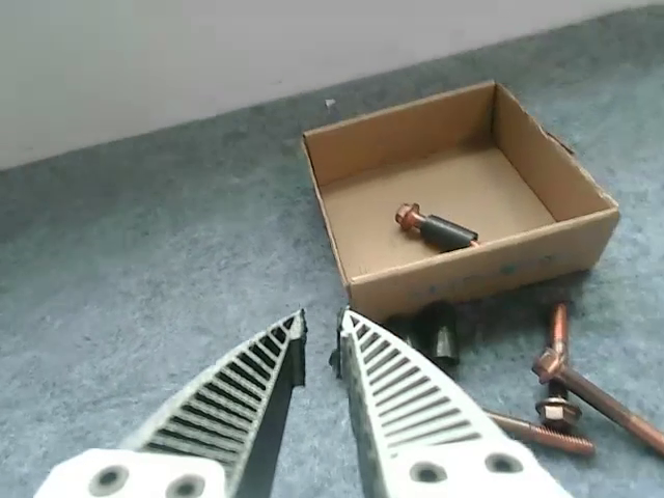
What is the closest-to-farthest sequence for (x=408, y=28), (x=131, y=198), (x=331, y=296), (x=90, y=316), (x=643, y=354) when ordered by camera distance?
(x=643, y=354) < (x=331, y=296) < (x=90, y=316) < (x=131, y=198) < (x=408, y=28)

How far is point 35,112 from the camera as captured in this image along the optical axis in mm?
454

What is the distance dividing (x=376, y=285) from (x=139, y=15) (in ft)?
1.089

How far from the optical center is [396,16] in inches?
17.54

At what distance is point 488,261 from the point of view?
25.6 centimetres

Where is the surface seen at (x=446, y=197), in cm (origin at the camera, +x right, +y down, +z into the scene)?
(8.5, -3.8, 34.8)

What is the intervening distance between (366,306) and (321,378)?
51 mm

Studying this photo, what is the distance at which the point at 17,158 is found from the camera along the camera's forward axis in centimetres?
48.3

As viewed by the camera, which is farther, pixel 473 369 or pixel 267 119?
pixel 267 119

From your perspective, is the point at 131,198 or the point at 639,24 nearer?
the point at 131,198

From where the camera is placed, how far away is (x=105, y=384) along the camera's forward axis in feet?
0.971

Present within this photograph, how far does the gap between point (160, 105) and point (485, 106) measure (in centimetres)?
31.1

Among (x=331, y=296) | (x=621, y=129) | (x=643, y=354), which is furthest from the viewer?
(x=621, y=129)

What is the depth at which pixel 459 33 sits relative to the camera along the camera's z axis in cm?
46.9

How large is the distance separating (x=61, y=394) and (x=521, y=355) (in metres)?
0.280

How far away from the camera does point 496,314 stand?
0.280 m

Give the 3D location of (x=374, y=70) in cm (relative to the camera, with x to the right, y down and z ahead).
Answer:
(4.3, -18.3, 48.2)

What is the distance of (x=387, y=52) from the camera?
47.0cm

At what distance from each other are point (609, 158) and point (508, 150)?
2.83 inches

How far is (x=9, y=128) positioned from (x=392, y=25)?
38.7cm

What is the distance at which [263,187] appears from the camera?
0.396m

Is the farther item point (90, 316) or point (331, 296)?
point (90, 316)

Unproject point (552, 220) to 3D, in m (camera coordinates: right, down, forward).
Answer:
(0.149, -0.019, 0.317)
